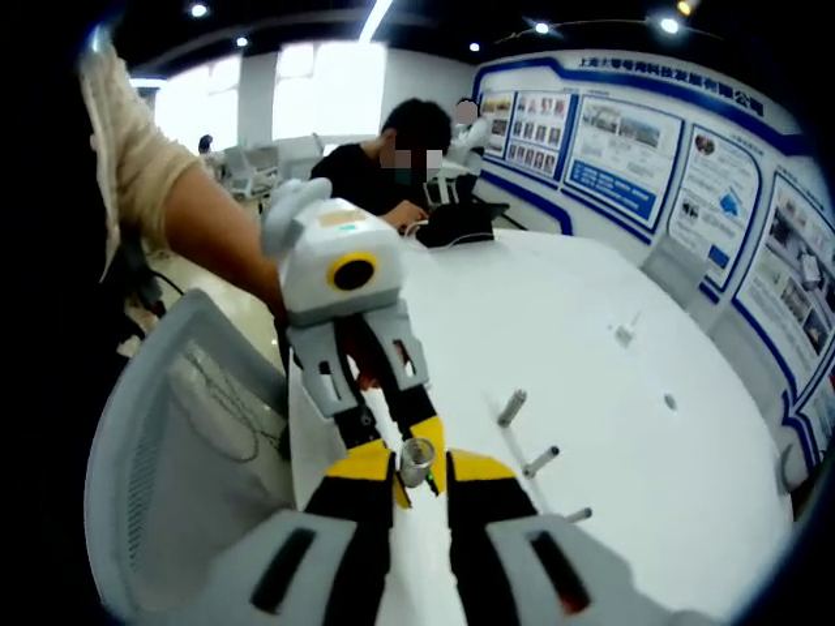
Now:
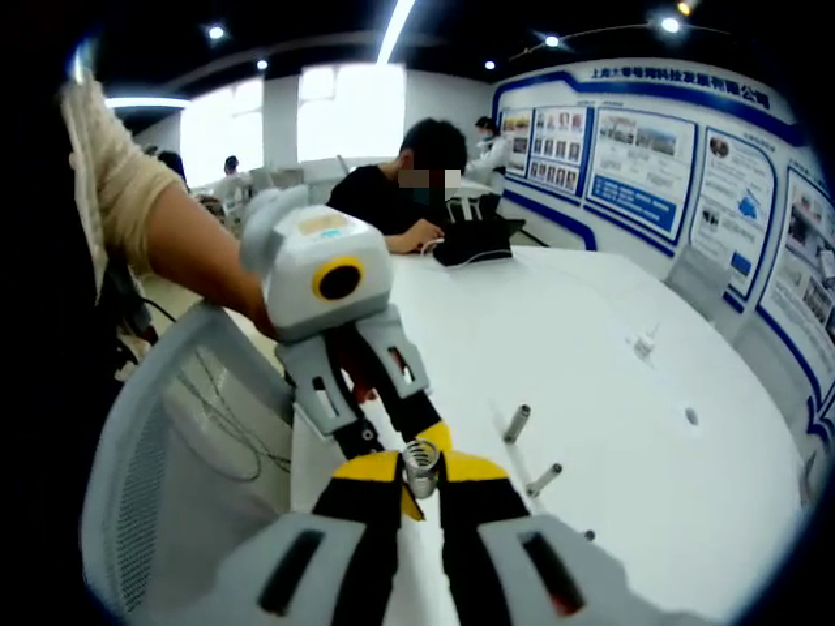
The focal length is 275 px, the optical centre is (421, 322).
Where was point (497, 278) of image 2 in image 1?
[482, 261]
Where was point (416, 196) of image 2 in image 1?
[398, 176]
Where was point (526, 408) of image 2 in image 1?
[522, 393]
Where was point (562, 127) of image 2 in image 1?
[544, 111]
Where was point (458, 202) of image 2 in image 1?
[435, 182]
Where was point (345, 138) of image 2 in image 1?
[321, 116]
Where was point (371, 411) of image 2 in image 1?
[371, 399]
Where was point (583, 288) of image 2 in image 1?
[565, 273]
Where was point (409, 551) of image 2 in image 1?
[419, 538]
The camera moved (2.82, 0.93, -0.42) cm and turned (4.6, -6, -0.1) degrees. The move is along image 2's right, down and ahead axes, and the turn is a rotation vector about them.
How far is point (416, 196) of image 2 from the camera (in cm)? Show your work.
In image 1: (398, 176)
Lens distortion: too large to triangulate
Estimated depth ~ 80.6 cm
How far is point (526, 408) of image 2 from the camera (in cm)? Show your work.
In image 1: (522, 393)
Lens distortion: too large to triangulate
Estimated depth ~ 25.1 cm
